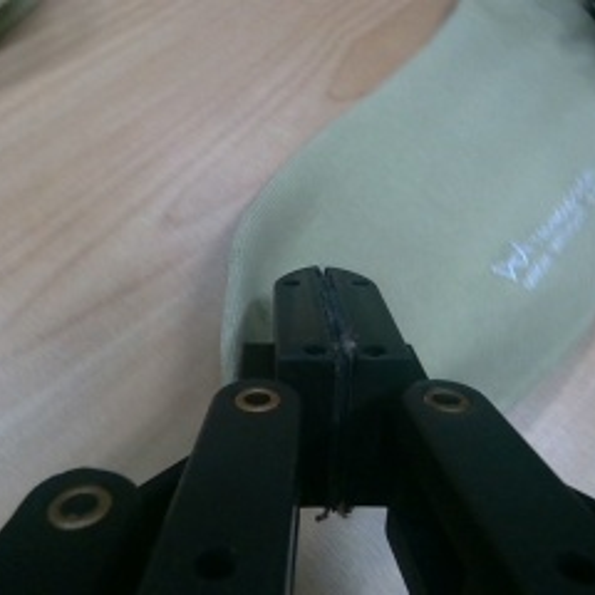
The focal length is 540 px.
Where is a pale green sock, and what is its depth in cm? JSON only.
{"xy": [477, 192], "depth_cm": 13.5}
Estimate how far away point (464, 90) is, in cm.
15.1
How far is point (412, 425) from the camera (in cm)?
6.6
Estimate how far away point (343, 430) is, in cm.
7.5
